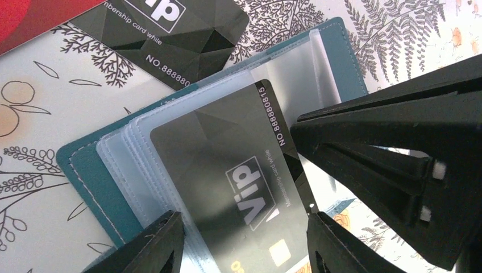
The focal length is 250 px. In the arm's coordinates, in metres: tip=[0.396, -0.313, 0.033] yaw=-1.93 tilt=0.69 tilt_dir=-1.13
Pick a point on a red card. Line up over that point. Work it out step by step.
Red card: at (30, 16)
Going straight down, the gripper lands at: (235, 218)
Gap right in the image ≈ -0.071 m
Gap up in the image ≈ 0.076 m
Image right, in the arm's axes = (cos(yaw), sin(yaw)) = (cos(-1.93), sin(-1.93)) = (-0.352, -0.936)
Image up, in the arm's axes = (-sin(yaw), cos(yaw)) = (0.936, -0.352)
Move = gap right × image right + gap up × image up = -0.071 × (-0.352, -0.936) + 0.076 × (0.936, -0.352) = (0.096, 0.040) m
Target = tip + move = (0.396, -0.313) + (0.096, 0.040) = (0.492, -0.273) m
Length of the move = √(0.096² + 0.040²) = 0.104 m
Lined up to begin with (within 0.02 m)? 0.104 ≥ 0.02, so no
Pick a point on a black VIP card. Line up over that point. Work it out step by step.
Black VIP card: at (176, 36)
Going straight down, the gripper lands at: (235, 218)
Gap right in the image ≈ -0.022 m
Gap up in the image ≈ 0.078 m
Image right, in the arm's axes = (cos(yaw), sin(yaw)) = (cos(-1.93), sin(-1.93)) = (-0.352, -0.936)
Image up, in the arm's axes = (-sin(yaw), cos(yaw)) = (0.936, -0.352)
Move = gap right × image right + gap up × image up = -0.022 × (-0.352, -0.936) + 0.078 × (0.936, -0.352) = (0.081, -0.007) m
Target = tip + move = (0.396, -0.313) + (0.081, -0.007) = (0.477, -0.320) m
Length of the move = √(0.081² + (-0.007)²) = 0.081 m
Lined up to begin with (within 0.02 m)? 0.081 ≥ 0.02, so no
